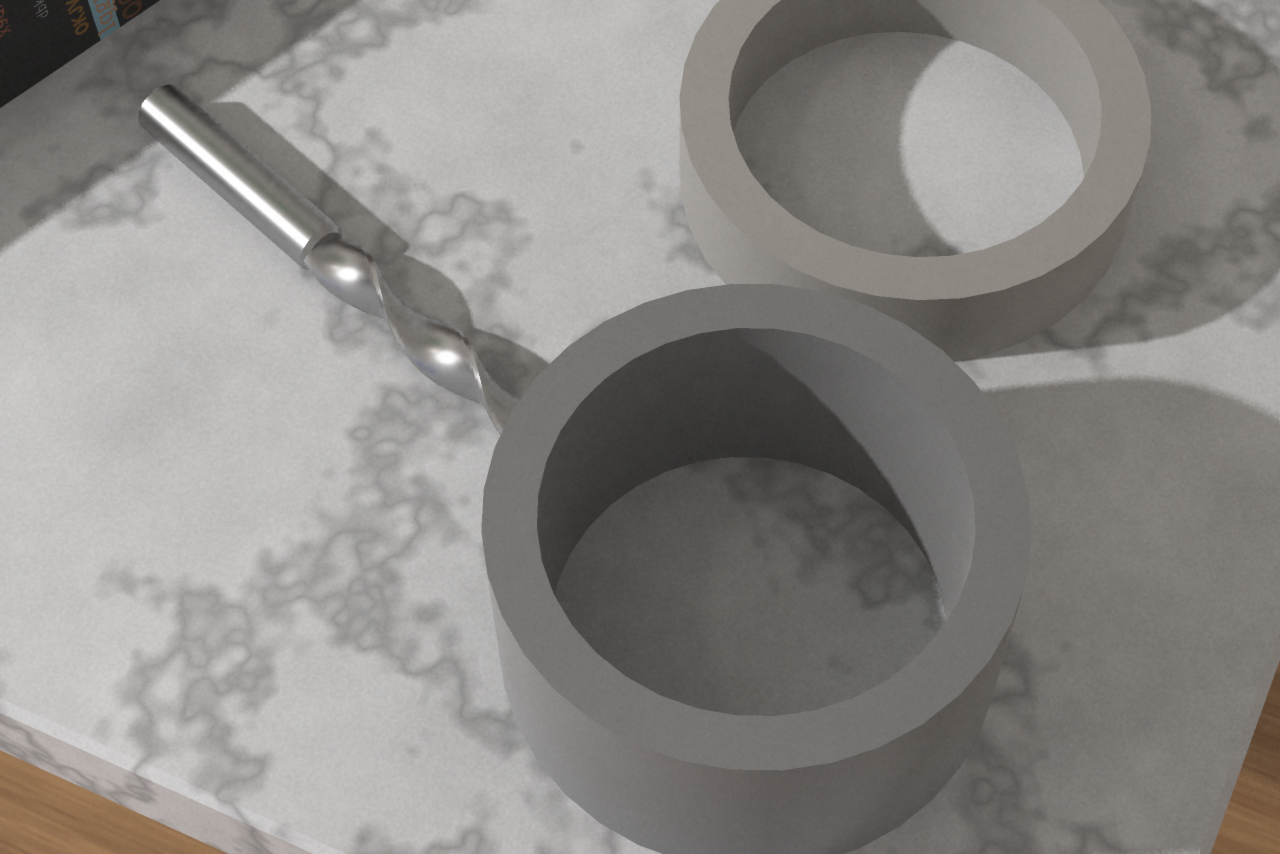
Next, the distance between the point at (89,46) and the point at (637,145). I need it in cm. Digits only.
12.4
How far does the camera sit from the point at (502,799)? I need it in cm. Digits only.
44.0
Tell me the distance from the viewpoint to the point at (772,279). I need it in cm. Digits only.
47.8
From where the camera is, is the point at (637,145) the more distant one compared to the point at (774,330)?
yes
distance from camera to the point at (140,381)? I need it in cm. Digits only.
48.6
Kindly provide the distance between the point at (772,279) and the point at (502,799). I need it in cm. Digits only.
11.7
